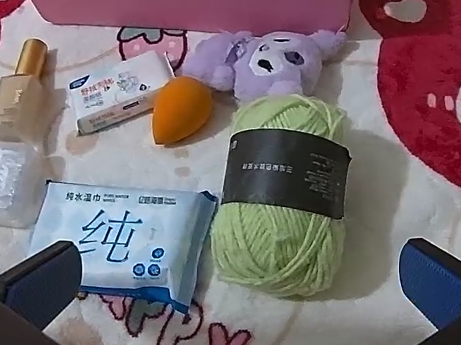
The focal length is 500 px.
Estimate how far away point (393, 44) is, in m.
0.378
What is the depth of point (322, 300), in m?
0.290
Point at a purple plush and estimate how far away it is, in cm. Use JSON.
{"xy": [271, 64], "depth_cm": 34.3}
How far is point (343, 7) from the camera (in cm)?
34.4
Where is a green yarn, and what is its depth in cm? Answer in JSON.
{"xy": [282, 198], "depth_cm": 25.9}
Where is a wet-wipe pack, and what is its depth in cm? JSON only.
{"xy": [122, 242], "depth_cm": 30.4}
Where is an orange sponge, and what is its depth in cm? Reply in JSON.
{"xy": [181, 111], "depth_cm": 34.4}
